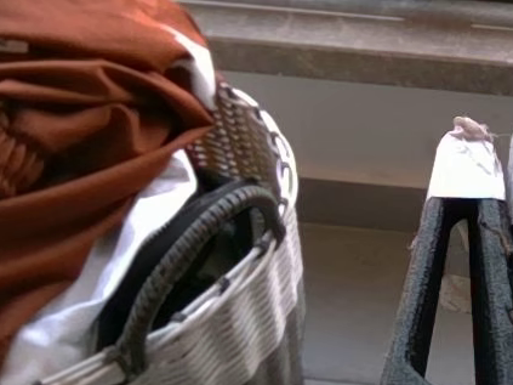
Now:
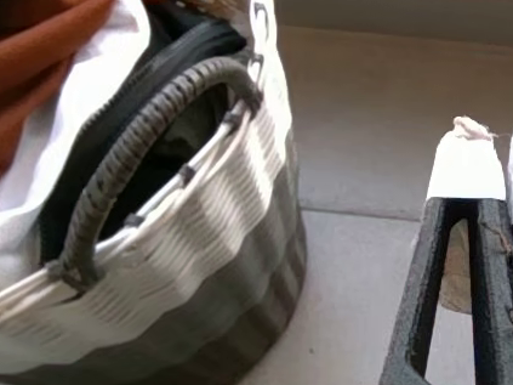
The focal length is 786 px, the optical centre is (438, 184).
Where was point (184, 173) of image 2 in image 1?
[221, 283]
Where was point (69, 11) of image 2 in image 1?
[139, 158]
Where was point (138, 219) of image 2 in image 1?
[182, 316]
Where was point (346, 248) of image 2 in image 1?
out of view
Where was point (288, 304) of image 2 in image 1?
out of view
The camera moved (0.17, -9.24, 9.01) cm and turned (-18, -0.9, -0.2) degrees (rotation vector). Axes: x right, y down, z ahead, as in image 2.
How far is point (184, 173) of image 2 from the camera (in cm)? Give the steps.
In image 1: (221, 283)
Lens distortion: small
Without the rotation = (221, 283) rotated by (18, 0.9, 0.2) degrees = (232, 33)
Parallax in y = 33 − 173 = -140 px
Pixels from centre = 33 − 184 = -151 px
Depth = (focal length × move down − pixels from centre × move ahead) ÷ parallax = (786 × (-9.24) − (-151) × 9.01) ÷ (-140) = (-7262.64 − (-1360.51)) ÷ (-140) = -5902.13 ÷ (-140) = 42.2 cm
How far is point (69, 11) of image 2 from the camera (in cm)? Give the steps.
In image 1: (139, 158)
Lens distortion: small
Without the rotation = (139, 158) rotated by (18, 0.9, 0.2) degrees = (135, -101)
Parallax in y = -101 − 11 = -112 px
Pixels from centre = -101 − 184 = -285 px
Depth = (focal length × move down − pixels from centre × move ahead) ÷ parallax = (786 × (-9.24) − (-285) × 9.01) ÷ (-112) = (-7262.64 − (-2567.85)) ÷ (-112) = -4694.79 ÷ (-112) = 41.9 cm
